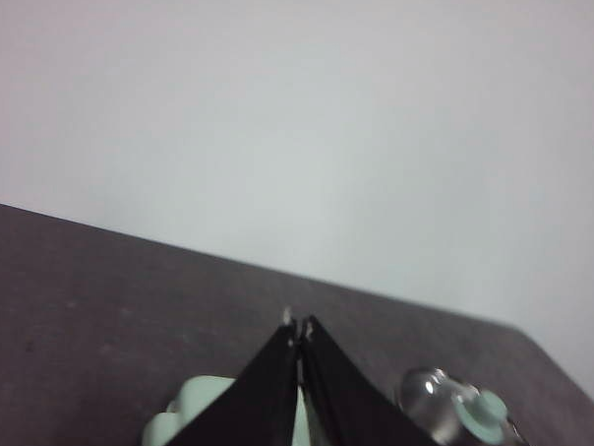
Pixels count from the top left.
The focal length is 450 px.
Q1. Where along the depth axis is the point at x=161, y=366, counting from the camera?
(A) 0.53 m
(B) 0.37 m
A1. (A)

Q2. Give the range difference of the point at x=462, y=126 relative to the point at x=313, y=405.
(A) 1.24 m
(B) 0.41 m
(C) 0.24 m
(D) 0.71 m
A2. (D)

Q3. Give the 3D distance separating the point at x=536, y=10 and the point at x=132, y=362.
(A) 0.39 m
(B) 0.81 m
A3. (B)

